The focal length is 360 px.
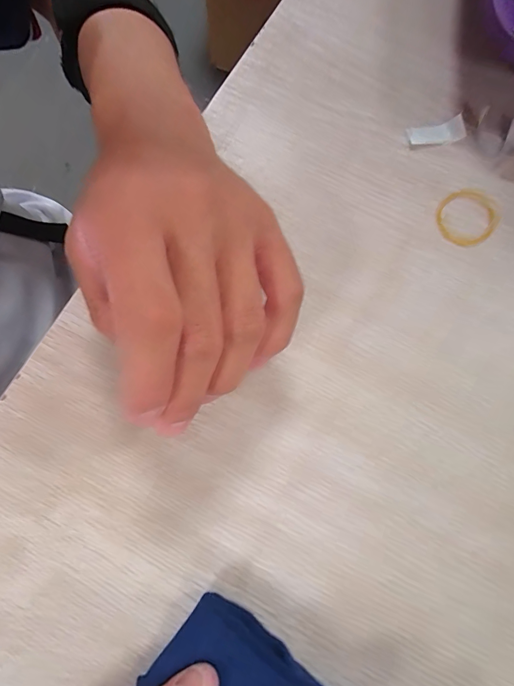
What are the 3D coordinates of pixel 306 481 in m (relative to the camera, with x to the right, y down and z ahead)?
(0.024, 0.068, 0.176)

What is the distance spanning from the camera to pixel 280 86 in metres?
0.23

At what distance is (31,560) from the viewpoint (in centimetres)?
16.4

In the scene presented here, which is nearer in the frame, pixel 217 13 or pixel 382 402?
pixel 382 402

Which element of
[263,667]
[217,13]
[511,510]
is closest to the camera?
[263,667]

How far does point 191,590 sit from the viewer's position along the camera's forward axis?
0.16 meters

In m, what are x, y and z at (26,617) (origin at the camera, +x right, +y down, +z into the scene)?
(-0.104, 0.124, 0.159)

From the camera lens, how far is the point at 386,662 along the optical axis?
15.9 cm

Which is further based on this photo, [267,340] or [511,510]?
[511,510]

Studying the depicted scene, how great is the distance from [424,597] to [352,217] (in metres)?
0.20

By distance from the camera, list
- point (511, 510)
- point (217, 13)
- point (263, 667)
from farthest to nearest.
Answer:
1. point (217, 13)
2. point (511, 510)
3. point (263, 667)

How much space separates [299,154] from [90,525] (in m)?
0.23

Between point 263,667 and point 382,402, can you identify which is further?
point 382,402

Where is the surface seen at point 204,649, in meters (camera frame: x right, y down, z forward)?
(-0.022, 0.128, 0.148)

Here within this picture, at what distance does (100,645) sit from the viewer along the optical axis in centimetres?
15.7

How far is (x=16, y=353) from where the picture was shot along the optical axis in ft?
1.00

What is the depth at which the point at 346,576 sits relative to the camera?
0.17 m

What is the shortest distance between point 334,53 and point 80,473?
0.29 m

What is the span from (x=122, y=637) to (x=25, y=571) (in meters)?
0.05

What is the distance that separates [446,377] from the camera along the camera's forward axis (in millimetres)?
189

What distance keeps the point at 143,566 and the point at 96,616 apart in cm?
2.9

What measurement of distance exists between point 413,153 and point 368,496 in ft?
0.64

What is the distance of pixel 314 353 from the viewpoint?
191 mm
